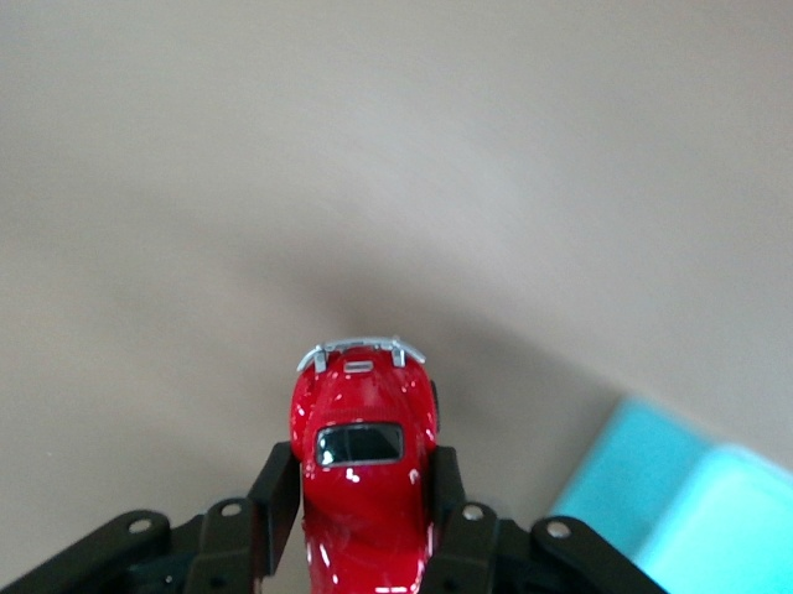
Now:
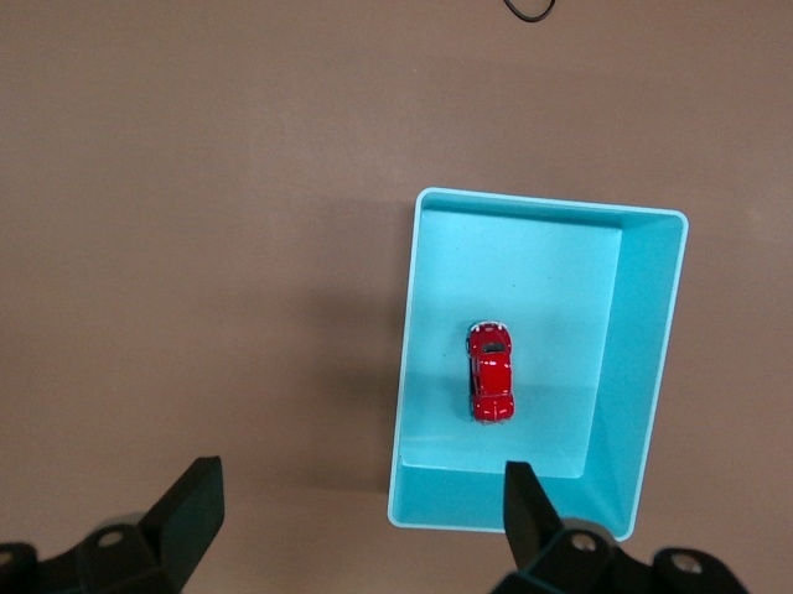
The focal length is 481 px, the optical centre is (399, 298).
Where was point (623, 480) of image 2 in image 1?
out of view
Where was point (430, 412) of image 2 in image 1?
out of view
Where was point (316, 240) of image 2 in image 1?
[458, 378]
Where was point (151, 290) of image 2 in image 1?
[173, 335]
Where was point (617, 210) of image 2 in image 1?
out of view
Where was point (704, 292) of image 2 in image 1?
out of view
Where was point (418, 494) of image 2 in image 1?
out of view
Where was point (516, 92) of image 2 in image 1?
out of view
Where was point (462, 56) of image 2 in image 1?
out of view
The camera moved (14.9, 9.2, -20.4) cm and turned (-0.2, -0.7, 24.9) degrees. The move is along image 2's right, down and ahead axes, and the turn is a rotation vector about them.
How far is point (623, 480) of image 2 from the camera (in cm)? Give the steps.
Same point in image 1: out of view, so can't triangulate
Depth ~ 47.8 cm
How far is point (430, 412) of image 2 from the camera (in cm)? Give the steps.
Same point in image 1: out of view, so can't triangulate
Depth ~ 54.3 cm
